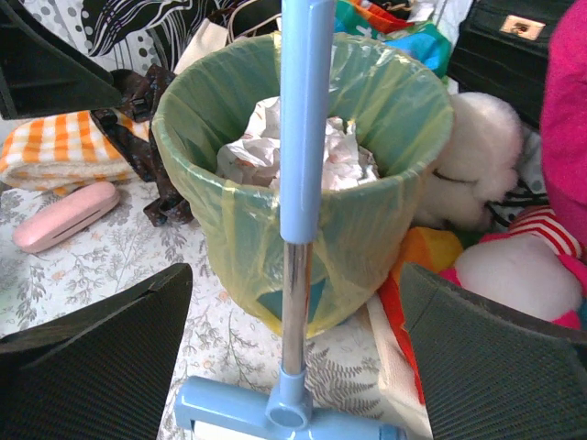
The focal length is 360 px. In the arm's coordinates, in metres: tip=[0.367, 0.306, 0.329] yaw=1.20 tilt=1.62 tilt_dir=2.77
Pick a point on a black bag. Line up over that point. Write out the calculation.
Black bag: at (500, 55)
Going straight down, the gripper lands at: (298, 408)
Offset right in the image ~ 0.240 m
Offset up in the image ~ 0.334 m
Image right, in the arm's axes = (cos(yaw), sin(yaw)) = (cos(1.20), sin(1.20)) = (0.362, 0.932)
Image up, in the arm's axes = (-sin(yaw), cos(yaw)) = (-0.932, 0.362)
Move = offset right * image right + offset up * image up = 0.240 * (0.362, 0.932) + 0.334 * (-0.932, 0.362) = (-0.224, 0.345) m
Goal = tip + move = (0.367, 0.306) + (-0.224, 0.345) = (0.143, 0.651) m
Length of the move = sqrt((-0.224)**2 + 0.345**2) = 0.411 m
Lined up before the move (within 0.02 m)? 0.411 >= 0.02, so no
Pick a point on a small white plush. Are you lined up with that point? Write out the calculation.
Small white plush: at (473, 174)
Going straight down, the gripper lands at: (298, 408)
Offset right in the image ~ 0.218 m
Offset up in the image ~ 0.249 m
Image right, in the arm's axes = (cos(yaw), sin(yaw)) = (cos(1.20), sin(1.20)) = (0.362, 0.932)
Image up, in the arm's axes = (-sin(yaw), cos(yaw)) = (-0.932, 0.362)
Move = offset right * image right + offset up * image up = 0.218 * (0.362, 0.932) + 0.249 * (-0.932, 0.362) = (-0.153, 0.293) m
Goal = tip + move = (0.367, 0.306) + (-0.153, 0.293) = (0.214, 0.599) m
Length of the move = sqrt((-0.153)**2 + 0.293**2) = 0.331 m
Lined up (within 0.02 m)? 0.331 >= 0.02, so no
